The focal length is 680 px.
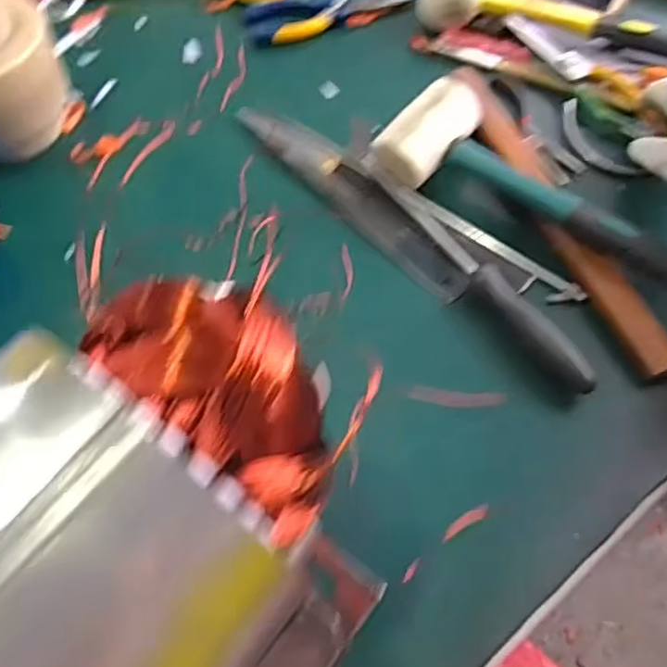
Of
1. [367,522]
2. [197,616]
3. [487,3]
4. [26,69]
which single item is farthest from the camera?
[487,3]

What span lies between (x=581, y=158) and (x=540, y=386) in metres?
0.196

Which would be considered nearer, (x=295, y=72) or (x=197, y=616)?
(x=197, y=616)

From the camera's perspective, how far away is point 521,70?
54.6 cm

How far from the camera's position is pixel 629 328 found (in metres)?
0.418

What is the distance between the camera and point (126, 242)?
1.500ft

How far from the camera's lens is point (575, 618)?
1.053 meters

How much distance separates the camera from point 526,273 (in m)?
0.453

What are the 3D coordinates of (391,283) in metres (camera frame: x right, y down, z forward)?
(0.039, -0.034, 0.459)

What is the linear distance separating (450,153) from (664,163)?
142mm

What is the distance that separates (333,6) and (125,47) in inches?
7.57

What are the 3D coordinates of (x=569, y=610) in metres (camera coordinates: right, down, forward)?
(0.365, 0.427, 1.057)

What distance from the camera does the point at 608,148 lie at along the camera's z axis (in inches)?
19.77

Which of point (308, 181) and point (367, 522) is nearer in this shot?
point (367, 522)

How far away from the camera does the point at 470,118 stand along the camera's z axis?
48.0 cm

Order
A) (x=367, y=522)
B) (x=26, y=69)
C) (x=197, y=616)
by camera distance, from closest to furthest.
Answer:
(x=197, y=616), (x=367, y=522), (x=26, y=69)

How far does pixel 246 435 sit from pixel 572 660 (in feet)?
3.226

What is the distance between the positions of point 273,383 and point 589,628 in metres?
0.996

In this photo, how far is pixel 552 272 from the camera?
0.449 metres

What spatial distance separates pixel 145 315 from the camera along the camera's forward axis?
271 millimetres

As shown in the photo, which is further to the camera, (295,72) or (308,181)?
(295,72)

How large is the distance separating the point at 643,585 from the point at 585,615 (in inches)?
4.31

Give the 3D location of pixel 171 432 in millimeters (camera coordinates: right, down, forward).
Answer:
(-55, 33, 235)
